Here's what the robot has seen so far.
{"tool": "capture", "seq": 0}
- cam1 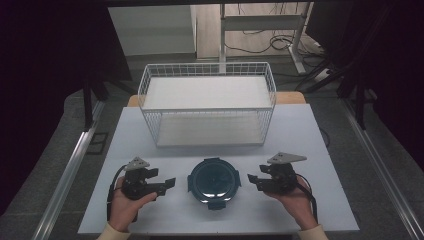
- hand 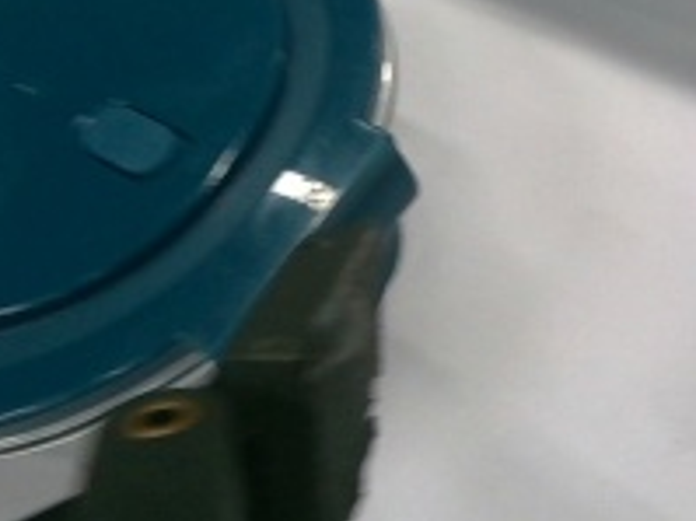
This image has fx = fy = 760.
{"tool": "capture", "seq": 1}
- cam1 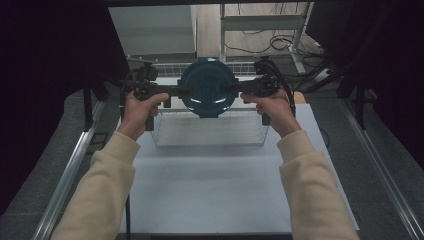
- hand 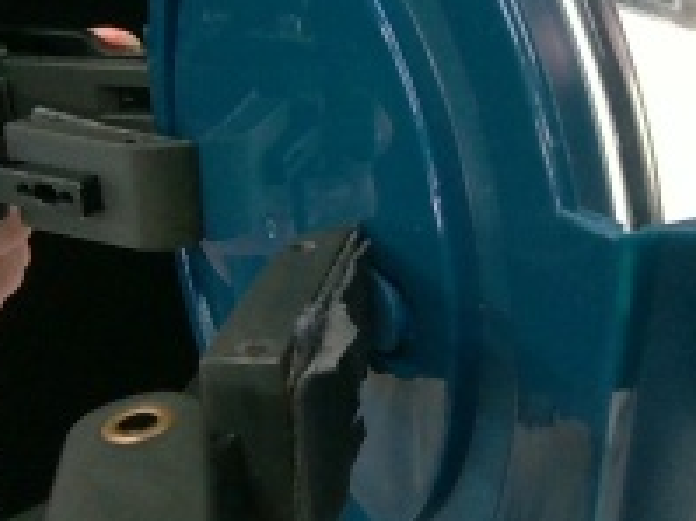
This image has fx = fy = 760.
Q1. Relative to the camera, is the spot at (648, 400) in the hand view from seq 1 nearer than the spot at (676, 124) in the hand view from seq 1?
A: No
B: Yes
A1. B

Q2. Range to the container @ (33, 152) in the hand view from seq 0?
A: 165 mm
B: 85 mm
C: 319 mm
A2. A

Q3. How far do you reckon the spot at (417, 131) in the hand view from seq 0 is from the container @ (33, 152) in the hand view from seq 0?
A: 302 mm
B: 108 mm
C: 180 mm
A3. B

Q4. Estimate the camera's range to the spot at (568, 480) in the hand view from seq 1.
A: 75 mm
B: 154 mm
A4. A

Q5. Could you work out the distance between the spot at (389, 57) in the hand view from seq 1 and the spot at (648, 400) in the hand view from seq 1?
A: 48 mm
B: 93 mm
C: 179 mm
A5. A

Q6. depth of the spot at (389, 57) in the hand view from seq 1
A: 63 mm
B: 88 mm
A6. B

